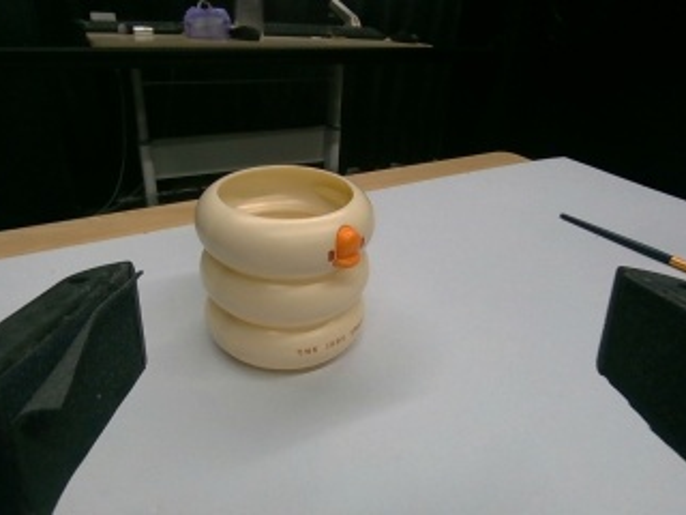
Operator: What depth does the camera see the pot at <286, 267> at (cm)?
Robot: 23.5 centimeters.
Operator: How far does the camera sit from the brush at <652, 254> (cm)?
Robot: 43.6 centimeters.
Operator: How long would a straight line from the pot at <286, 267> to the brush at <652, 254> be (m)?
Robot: 0.372 meters.
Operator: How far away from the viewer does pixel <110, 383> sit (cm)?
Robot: 7.5 centimeters.
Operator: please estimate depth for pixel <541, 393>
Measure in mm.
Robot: 278 millimeters.
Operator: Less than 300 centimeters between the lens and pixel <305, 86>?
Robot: Yes.
